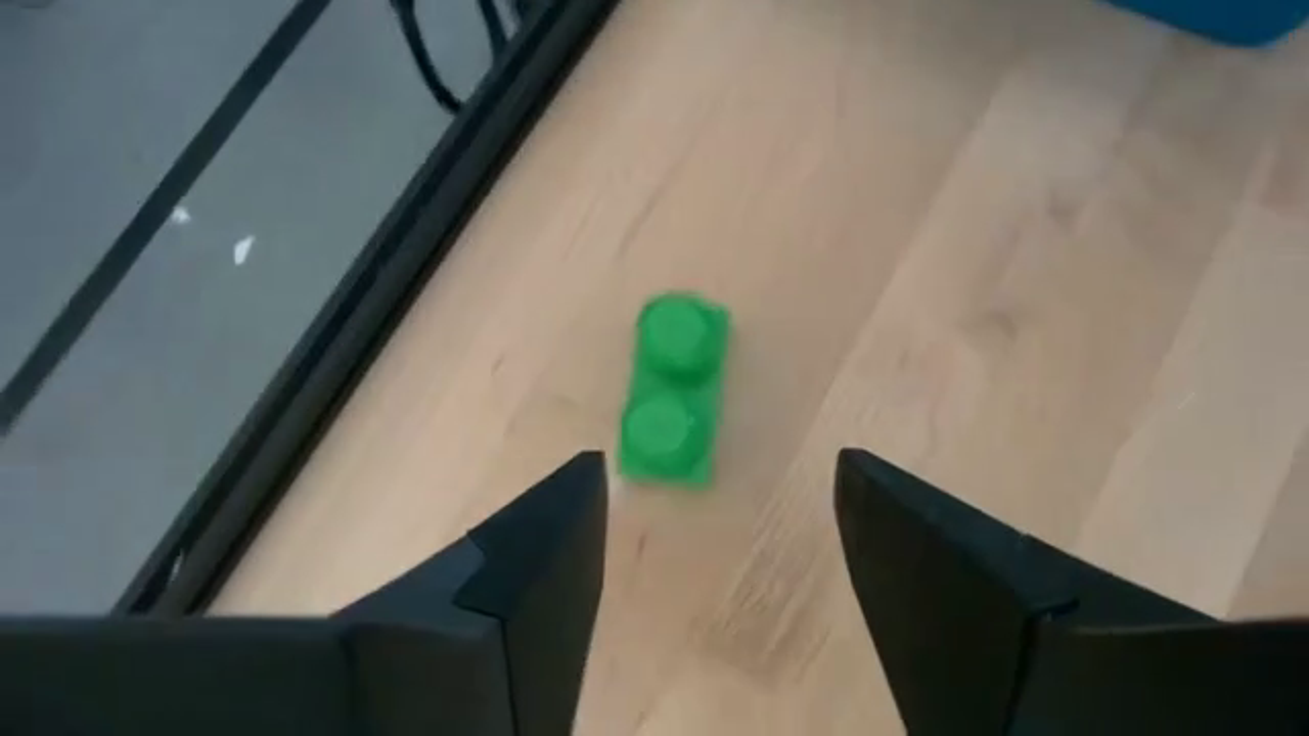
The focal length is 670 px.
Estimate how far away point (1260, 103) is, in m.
0.24
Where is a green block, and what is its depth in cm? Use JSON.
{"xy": [684, 326], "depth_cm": 20.7}
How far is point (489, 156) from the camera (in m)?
0.26
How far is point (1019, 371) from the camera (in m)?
0.23
